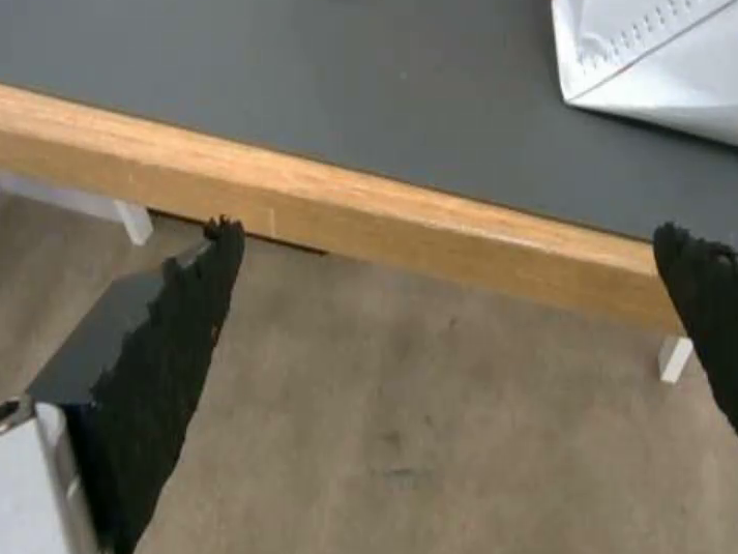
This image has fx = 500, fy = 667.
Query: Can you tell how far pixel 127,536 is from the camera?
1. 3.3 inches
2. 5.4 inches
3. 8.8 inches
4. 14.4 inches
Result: 1.
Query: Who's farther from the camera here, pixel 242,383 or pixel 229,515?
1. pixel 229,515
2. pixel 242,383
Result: 2.
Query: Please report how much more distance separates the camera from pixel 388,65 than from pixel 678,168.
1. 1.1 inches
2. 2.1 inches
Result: 2.
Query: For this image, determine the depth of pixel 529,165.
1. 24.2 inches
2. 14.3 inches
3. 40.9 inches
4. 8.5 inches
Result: 4.
